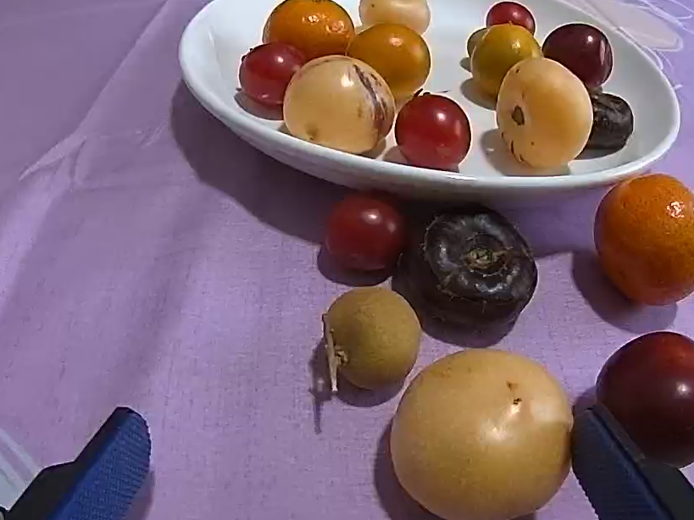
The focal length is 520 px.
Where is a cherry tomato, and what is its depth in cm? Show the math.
Location: (430, 124)
Endpoints: (395, 125), (471, 136)
Size in the image = sqrt((471 - 395)^2 + (136 - 125)^2) = 77 px
Real size: about 2.9 cm
Distance = focal length * real size / size in the image = 520 * 2.9 / 77 = 19.6 cm
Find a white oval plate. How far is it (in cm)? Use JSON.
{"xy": [223, 32], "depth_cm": 25.7}
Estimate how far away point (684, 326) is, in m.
0.175
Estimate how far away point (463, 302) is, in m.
0.155
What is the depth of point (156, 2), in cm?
36.9
